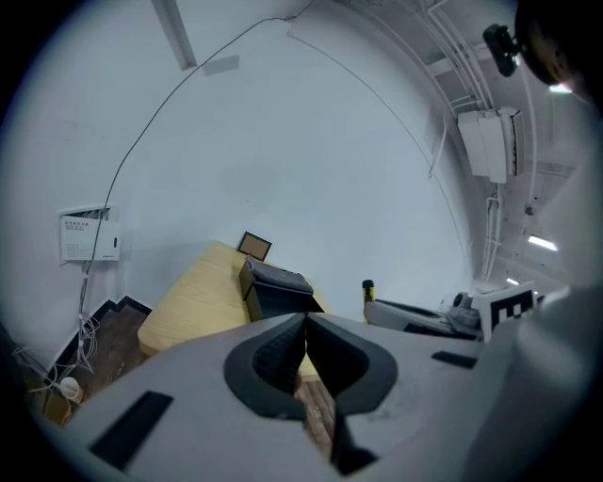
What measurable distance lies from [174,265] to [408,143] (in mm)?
1845

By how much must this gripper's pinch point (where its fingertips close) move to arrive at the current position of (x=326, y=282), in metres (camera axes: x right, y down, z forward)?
(0.150, 0.230, 0.817)

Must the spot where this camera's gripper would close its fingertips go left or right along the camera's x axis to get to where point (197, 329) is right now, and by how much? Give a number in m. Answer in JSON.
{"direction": "left", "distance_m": 0.213}

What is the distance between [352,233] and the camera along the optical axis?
2.948ft

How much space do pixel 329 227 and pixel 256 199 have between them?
43.7 centimetres

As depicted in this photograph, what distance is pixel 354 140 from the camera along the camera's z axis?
74.7cm

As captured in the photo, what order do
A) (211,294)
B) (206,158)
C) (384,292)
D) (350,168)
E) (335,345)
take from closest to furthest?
1. (335,345)
2. (211,294)
3. (206,158)
4. (350,168)
5. (384,292)

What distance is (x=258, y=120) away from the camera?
22.50 inches

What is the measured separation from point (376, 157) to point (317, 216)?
0.596m

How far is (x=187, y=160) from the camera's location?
1.698 feet

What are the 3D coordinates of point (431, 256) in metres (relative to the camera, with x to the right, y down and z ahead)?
(1.553, 0.189, 1.363)

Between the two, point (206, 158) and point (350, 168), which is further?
point (350, 168)

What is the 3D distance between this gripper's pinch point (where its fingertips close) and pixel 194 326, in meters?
0.268

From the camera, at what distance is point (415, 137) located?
0.899 metres

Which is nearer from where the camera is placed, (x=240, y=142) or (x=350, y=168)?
(x=240, y=142)

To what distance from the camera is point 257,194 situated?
66.9 centimetres

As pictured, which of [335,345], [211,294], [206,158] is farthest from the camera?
[206,158]

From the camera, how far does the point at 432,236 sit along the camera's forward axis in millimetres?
1273

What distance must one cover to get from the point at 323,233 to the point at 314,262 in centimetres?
18.1

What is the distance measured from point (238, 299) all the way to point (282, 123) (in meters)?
0.816

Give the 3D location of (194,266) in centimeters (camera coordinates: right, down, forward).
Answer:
(-33.8, 8.1, 37.8)

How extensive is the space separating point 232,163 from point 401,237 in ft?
4.336

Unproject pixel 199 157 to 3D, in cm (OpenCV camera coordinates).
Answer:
(-49.5, -39.9, 53.4)

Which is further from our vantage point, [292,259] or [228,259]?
[292,259]

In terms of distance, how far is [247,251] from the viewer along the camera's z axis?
70.2 cm

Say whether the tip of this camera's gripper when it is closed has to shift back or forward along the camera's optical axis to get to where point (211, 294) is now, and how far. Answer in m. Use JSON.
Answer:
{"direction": "forward", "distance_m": 0.215}

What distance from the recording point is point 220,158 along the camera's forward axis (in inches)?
22.39
